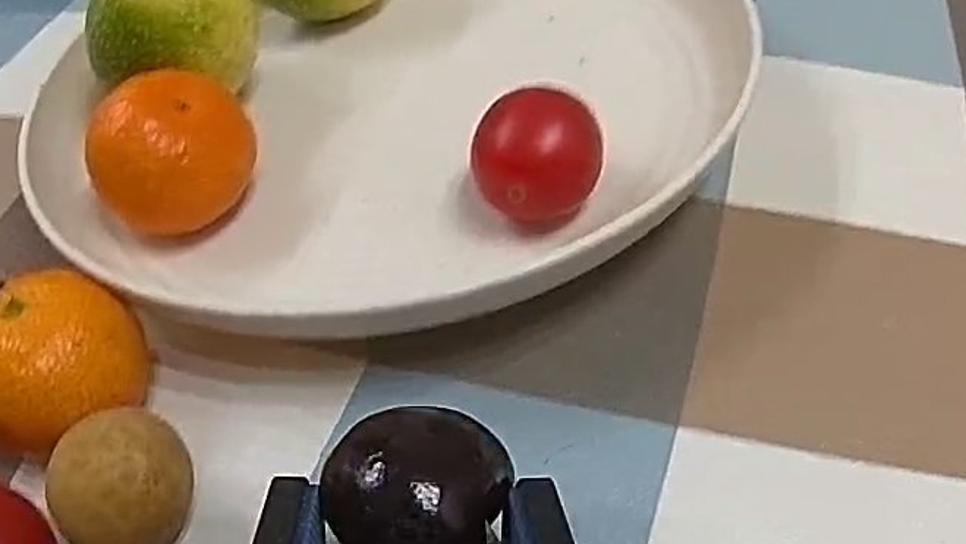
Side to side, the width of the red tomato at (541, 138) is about 2.9 centimetres.
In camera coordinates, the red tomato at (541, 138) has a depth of 18.6 centimetres.
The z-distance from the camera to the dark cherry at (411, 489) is 11.5 centimetres.
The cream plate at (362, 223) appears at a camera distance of 21.4 centimetres.
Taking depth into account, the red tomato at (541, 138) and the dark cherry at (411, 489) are 9.5 centimetres apart.
